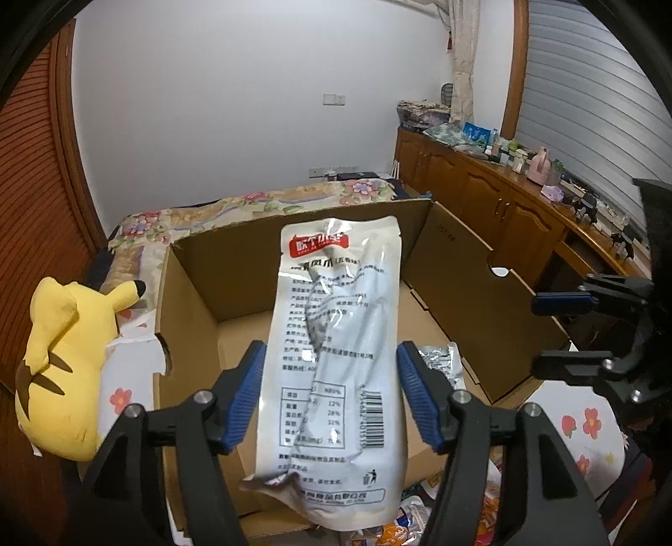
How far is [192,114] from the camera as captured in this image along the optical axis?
4.266 feet

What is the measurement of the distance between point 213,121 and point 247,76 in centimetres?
39.4

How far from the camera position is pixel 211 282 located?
25.7 centimetres

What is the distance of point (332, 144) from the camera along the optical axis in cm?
186.3

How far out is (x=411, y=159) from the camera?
1.880m

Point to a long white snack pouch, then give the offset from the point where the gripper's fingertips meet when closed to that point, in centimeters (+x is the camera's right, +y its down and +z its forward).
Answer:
[336,361], offset (0.1, 0.0, -2.5)

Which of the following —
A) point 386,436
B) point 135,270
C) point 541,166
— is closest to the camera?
point 386,436

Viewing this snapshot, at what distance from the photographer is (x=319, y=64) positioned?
4.473 ft

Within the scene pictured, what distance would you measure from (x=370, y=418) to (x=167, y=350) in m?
0.141

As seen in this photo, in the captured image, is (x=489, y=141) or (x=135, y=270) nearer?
(x=135, y=270)

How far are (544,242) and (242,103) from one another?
79.96 inches

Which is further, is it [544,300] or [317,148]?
[317,148]

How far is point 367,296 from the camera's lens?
0.409 ft

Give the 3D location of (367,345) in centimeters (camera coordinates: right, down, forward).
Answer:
(1.5, 2.9, 11.1)

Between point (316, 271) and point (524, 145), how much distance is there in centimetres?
200.7

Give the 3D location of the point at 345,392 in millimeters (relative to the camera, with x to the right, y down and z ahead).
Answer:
(5, 46, 98)

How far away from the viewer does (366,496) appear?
71mm

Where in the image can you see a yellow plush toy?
[63, 361]

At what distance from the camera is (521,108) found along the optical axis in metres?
1.152
